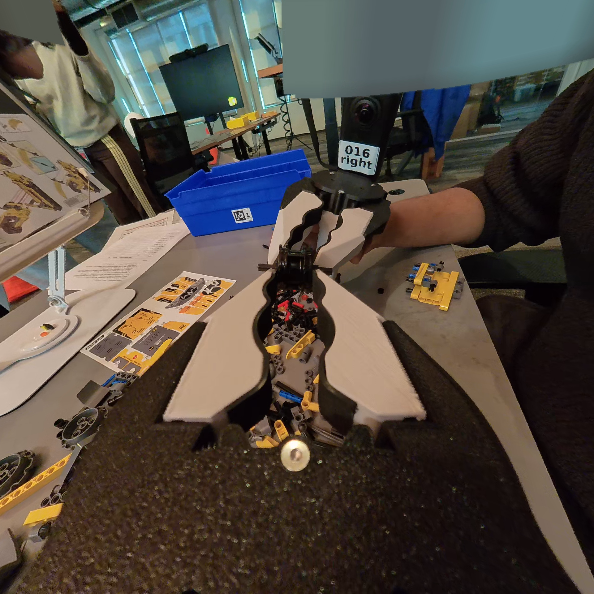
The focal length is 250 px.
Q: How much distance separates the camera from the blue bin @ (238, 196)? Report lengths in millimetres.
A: 506
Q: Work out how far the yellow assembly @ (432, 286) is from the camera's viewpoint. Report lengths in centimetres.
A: 27.5
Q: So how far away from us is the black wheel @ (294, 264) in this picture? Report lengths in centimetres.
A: 14.4
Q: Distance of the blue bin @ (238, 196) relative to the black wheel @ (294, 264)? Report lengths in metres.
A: 0.423
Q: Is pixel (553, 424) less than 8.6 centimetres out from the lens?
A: no
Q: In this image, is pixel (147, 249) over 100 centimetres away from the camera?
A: no
